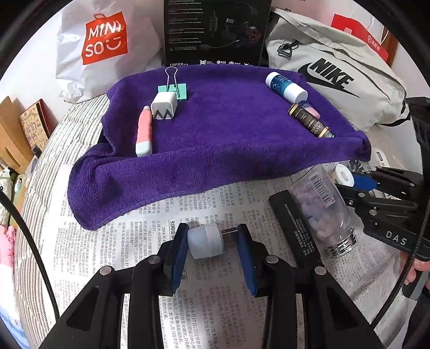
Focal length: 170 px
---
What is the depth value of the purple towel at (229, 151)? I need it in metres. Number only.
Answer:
0.12
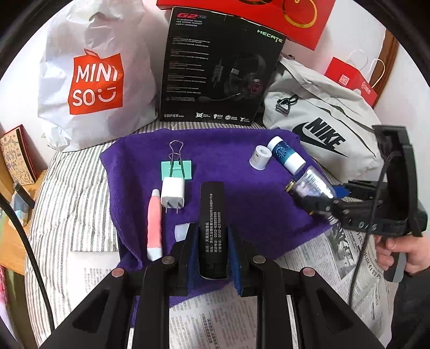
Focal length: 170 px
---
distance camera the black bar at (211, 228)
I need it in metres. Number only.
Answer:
0.12
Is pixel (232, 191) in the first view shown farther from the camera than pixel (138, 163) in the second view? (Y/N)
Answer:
N.
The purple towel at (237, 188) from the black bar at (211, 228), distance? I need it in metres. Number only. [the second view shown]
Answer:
0.13
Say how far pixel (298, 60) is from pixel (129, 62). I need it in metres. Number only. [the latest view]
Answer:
0.42
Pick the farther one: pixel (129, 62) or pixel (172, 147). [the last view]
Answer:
pixel (172, 147)
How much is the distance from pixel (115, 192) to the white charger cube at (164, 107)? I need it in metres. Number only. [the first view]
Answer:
0.11
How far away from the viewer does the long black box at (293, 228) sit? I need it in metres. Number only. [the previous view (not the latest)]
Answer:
0.12
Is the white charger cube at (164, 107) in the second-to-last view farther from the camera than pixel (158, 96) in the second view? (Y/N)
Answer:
N.
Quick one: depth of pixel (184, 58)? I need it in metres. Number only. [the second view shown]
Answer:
0.21
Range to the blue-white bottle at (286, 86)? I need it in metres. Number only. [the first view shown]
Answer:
0.22
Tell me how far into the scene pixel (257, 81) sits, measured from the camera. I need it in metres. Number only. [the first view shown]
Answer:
0.26
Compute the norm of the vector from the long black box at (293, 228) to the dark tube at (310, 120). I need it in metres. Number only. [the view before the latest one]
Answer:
0.16
